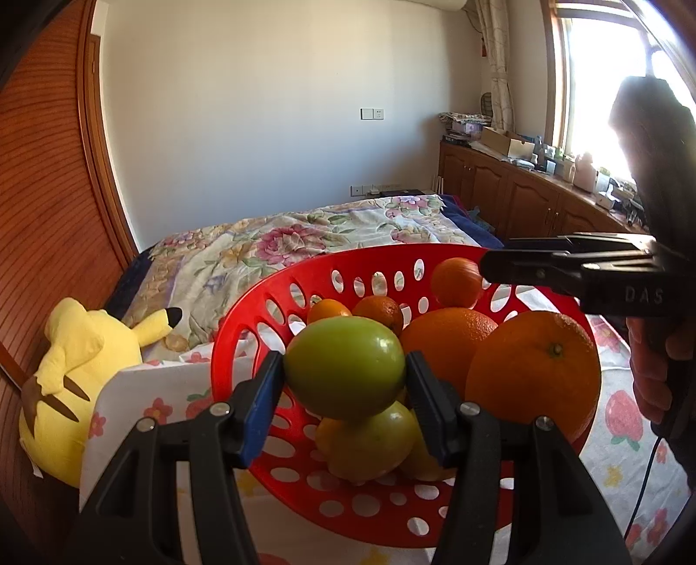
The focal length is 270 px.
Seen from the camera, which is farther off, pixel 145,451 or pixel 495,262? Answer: That would be pixel 495,262.
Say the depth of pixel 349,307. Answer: Around 23.8 centimetres.
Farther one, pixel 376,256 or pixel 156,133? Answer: pixel 156,133
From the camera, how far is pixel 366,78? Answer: It's roughly 141.9 centimetres from the lens.
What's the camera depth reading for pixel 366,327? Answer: Roughly 10.8 centimetres from the viewpoint.
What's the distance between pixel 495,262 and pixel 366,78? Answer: About 193.1 centimetres.
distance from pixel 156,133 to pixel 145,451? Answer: Around 203.3 centimetres, point to point.
